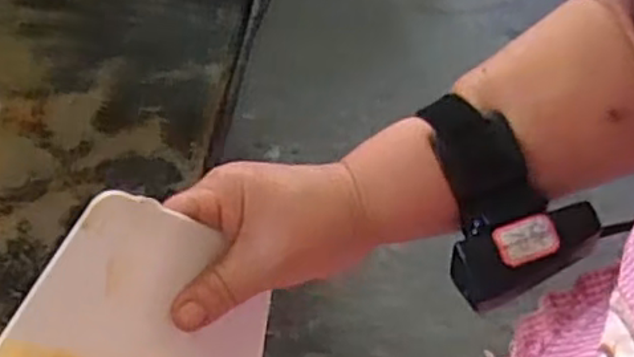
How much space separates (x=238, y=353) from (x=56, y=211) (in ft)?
0.78

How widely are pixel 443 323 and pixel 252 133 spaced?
1.849 feet

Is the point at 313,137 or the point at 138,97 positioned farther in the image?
the point at 313,137

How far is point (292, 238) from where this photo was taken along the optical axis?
0.37 metres

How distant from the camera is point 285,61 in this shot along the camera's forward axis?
179.7 centimetres

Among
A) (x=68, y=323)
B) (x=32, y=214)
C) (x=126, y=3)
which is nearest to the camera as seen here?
(x=68, y=323)

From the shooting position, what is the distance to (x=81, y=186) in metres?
0.59

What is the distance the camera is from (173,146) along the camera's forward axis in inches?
23.99

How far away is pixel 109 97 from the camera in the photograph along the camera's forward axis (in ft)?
2.06

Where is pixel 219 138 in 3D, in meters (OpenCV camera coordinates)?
(-0.078, -0.032, 0.638)

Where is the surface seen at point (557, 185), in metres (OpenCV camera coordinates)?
(0.116, 0.003, 0.400)

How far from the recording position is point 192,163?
1.996 ft

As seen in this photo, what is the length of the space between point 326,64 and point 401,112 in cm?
19.9

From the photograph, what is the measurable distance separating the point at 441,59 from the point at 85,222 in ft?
4.95

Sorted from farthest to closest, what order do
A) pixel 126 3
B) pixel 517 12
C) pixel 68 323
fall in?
pixel 517 12, pixel 126 3, pixel 68 323

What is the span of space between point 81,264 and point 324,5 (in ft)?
5.29

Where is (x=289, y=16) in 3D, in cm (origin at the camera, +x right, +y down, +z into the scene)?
(-6.4, -37.4, 186.7)

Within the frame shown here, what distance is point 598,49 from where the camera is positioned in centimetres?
37.8

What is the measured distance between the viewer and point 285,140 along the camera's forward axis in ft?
5.45

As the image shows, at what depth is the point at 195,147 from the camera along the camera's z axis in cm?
61.1

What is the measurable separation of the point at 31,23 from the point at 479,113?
1.394ft

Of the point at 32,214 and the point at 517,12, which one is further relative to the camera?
the point at 517,12

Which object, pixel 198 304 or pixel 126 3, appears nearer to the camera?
pixel 198 304
